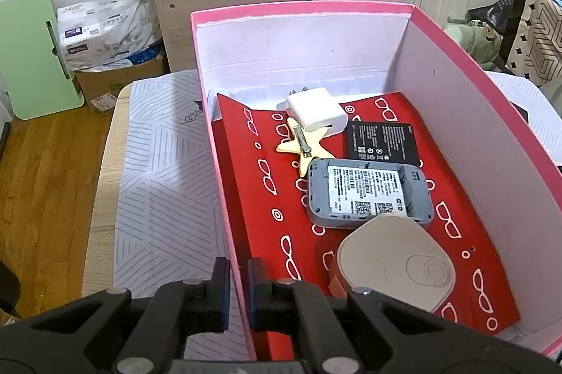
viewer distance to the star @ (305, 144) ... 27.4 cm
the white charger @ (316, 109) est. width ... 5.1 cm
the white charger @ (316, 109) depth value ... 29.6 cm
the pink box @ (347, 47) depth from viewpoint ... 29.4 cm
